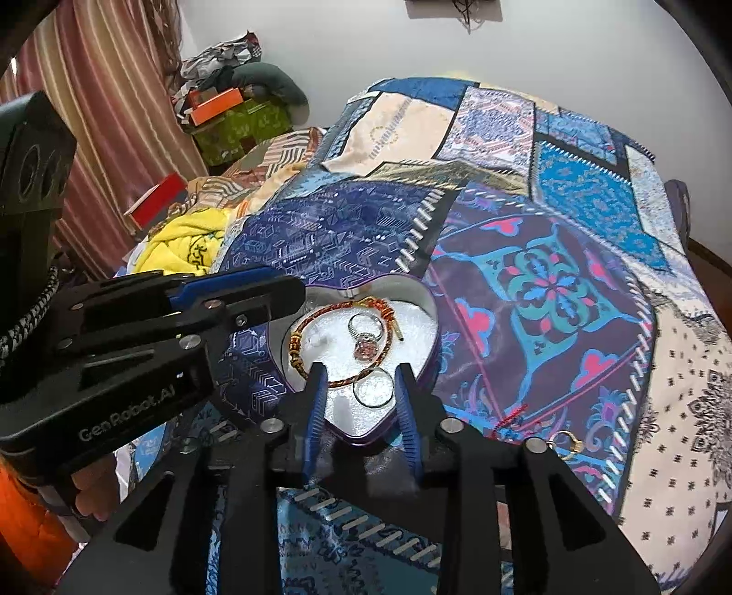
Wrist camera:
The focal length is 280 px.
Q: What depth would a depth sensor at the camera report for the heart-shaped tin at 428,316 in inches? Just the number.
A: 6.0
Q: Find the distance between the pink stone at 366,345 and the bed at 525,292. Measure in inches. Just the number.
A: 4.3
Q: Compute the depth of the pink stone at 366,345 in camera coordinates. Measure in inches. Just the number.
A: 6.2
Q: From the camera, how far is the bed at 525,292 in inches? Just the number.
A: 6.4
